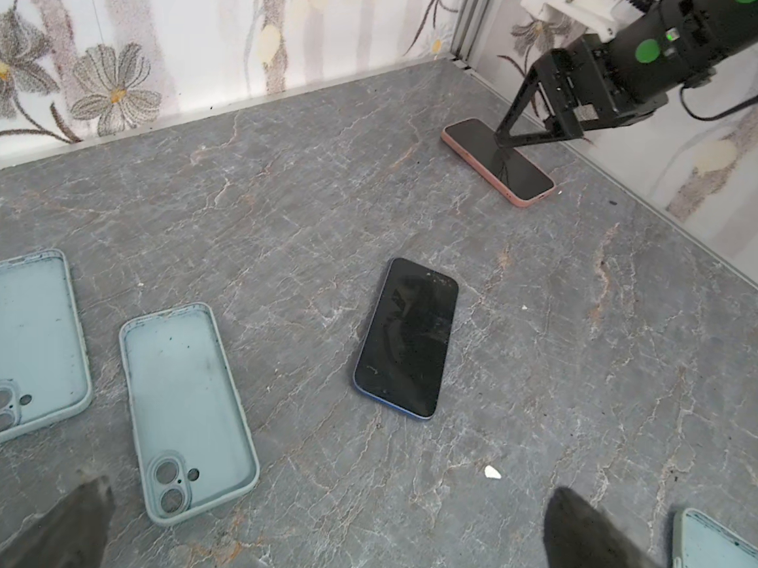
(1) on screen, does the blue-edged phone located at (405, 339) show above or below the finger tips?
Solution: In the shot, the blue-edged phone located at (405, 339) is above the finger tips.
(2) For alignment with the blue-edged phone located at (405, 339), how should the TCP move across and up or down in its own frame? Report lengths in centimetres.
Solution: It's 7.4 centimetres to the right and 14.8 centimetres down in the gripper's frame.
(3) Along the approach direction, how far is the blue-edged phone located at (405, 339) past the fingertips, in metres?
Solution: 0.250 metres.
